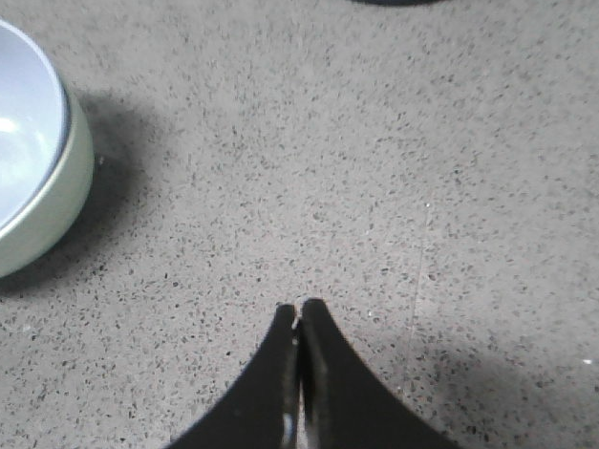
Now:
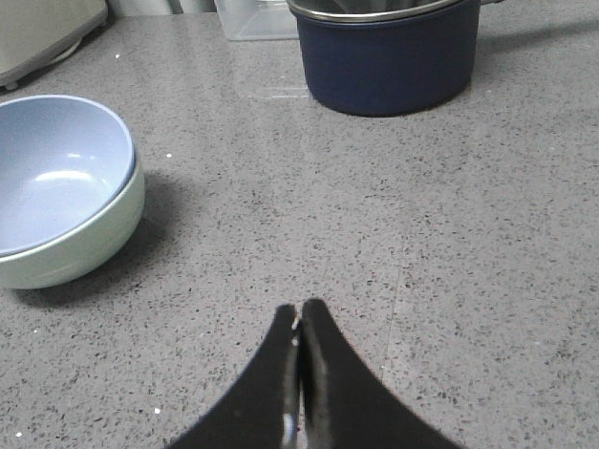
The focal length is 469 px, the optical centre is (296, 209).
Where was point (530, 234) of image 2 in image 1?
[588, 203]
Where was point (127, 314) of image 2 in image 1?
[94, 309]
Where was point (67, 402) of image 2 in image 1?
[37, 425]
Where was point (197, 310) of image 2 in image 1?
[176, 305]
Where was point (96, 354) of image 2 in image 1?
[64, 363]
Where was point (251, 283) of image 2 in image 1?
[240, 268]
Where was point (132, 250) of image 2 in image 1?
[89, 216]
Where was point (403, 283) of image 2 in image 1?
[426, 273]
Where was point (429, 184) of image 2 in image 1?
[460, 122]
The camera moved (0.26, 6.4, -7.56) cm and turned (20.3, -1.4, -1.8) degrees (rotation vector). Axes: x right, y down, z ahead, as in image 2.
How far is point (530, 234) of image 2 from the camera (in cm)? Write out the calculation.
Same point in image 1: (588, 203)
Lens distortion: small
Corrected for the turn = (588, 203) rotated by (-20.3, 1.4, 1.8) degrees = (621, 388)
Disparity in y = 388 - 234 = 154 px
Pixels from centre = 388 - 209 = 179 px
Depth = (focal length * move down - pixels from centre * move ahead) / disparity = (469 * 6.4 - 179 * (-7.56)) / 154 = (3001.6 - (-1353.24)) / 154 = 4354.84 / 154 = 28.3 cm
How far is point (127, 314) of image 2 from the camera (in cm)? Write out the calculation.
Same point in image 1: (94, 309)
Lens distortion: small
Corrected for the turn = (94, 309) rotated by (-20.3, 1.4, 1.8) degrees = (72, 496)
Disparity in y = 496 - 314 = 182 px
Pixels from centre = 496 - 209 = 287 px
Depth = (focal length * move down - pixels from centre * move ahead) / disparity = (469 * 6.4 - 287 * (-7.56)) / 182 = (3001.6 - (-2169.72)) / 182 = 5171.32 / 182 = 28.4 cm
